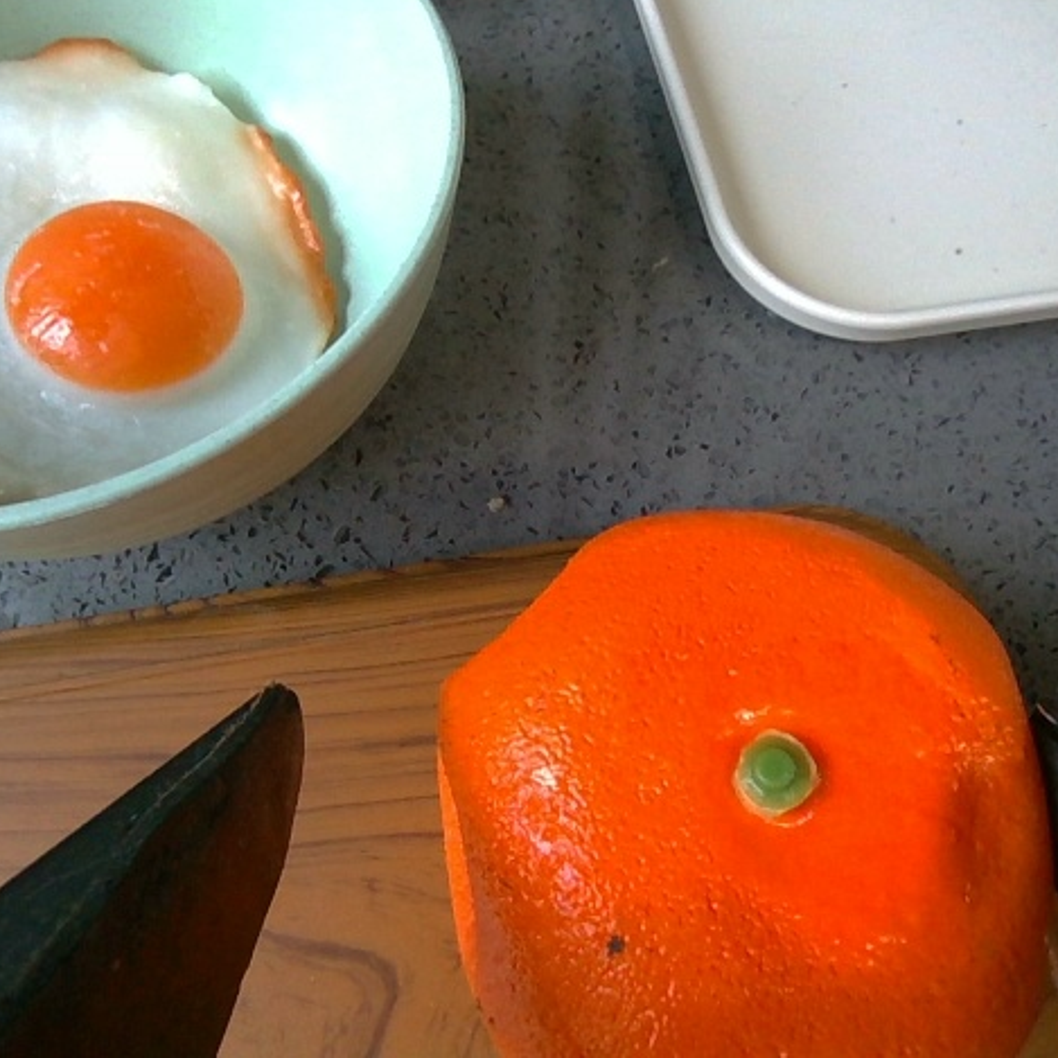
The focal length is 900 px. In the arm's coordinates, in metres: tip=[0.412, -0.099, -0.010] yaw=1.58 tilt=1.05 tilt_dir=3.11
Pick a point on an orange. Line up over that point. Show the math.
Orange: pixel (745, 822)
Where the gripper would land: (654, 718)
Error right in the image ≈ 0.006 m
Error up in the image ≈ -0.014 m
Image right, in the arm's axes = (cos(yaw), sin(yaw)) = (cos(1.58), sin(1.58)) = (-0.009, 1.000)
Image up, in the arm's axes = (-sin(yaw), cos(yaw)) = (-1.000, -0.009)
Move = error right × image right + error up × image up = 0.006 × (-0.009, 1.000) + (-0.014) × (-1.000, -0.009) = (0.014, 0.006) m
Goal = tip + move = (0.412, -0.099) + (0.014, 0.006) = (0.426, -0.093) m
Length of the move = √(0.014² + 0.006²) = 0.015 m
Lined up already (within 0.02 m)? 0.015 < 0.02, so yes
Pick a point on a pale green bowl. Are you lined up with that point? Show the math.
Pale green bowl: pixel (339, 64)
Where the gripper would land: (654, 718)
Error right in the image ≈ -0.053 m
Error up in the image ≈ 0.123 m
Image right, in the arm's axes = (cos(yaw), sin(yaw)) = (cos(1.58), sin(1.58)) = (-0.009, 1.000)
Image up, in the arm's axes = (-sin(yaw), cos(yaw)) = (-1.000, -0.009)
Move = error right × image right + error up × image up = -0.053 × (-0.009, 1.000) + 0.123 × (-1.000, -0.009) = (-0.123, -0.054) m
Goal = tip + move = (0.412, -0.099) + (-0.123, -0.054) = (0.289, -0.153) m
Length of the move = √((-0.123)² + (-0.054)²) = 0.134 m
Lined up (within 0.02 m)? 0.134 ≥ 0.02, so no
